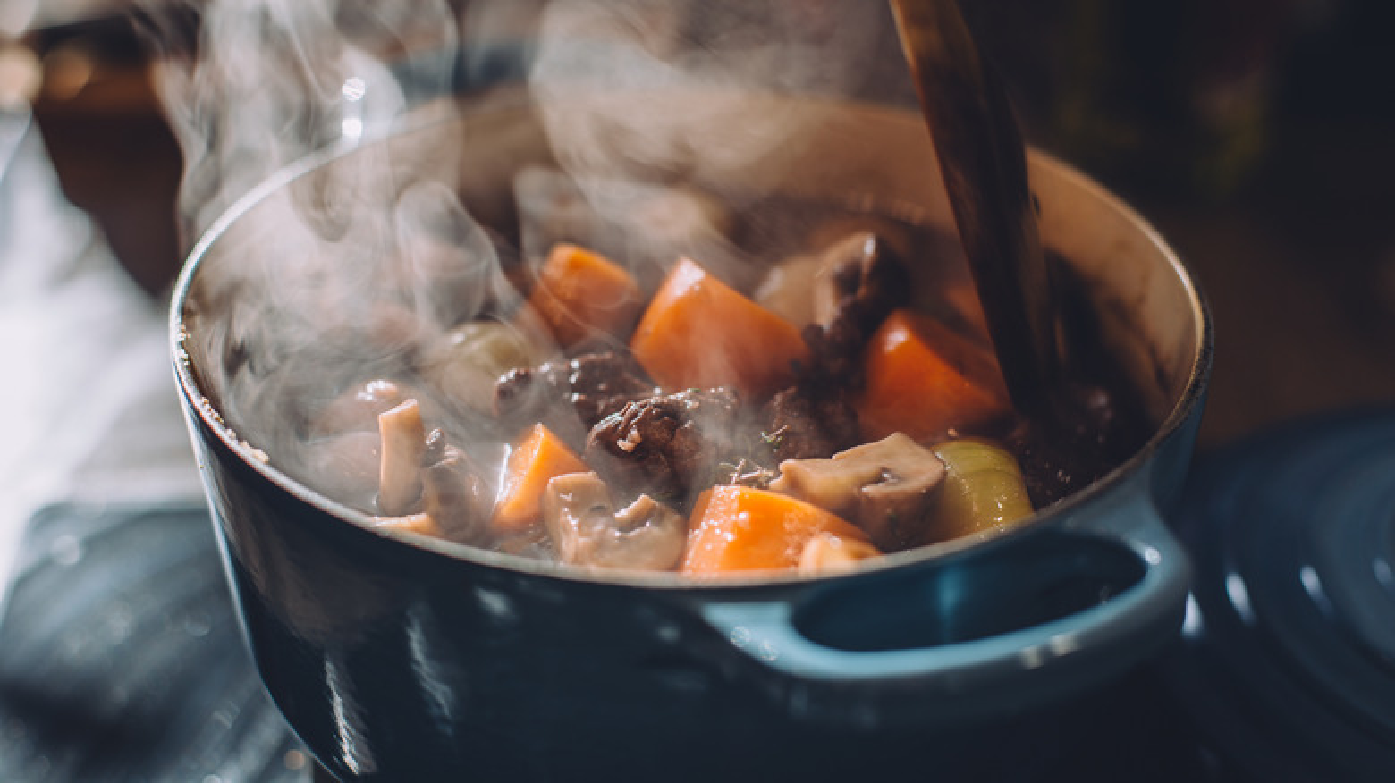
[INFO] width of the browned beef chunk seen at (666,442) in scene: 28 mm
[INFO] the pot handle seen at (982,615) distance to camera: 280 mm
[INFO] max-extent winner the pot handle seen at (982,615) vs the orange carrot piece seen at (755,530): the pot handle
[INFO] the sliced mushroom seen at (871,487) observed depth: 347 mm
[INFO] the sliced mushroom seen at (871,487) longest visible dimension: 39 mm
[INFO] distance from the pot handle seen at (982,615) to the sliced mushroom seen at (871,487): 71 mm
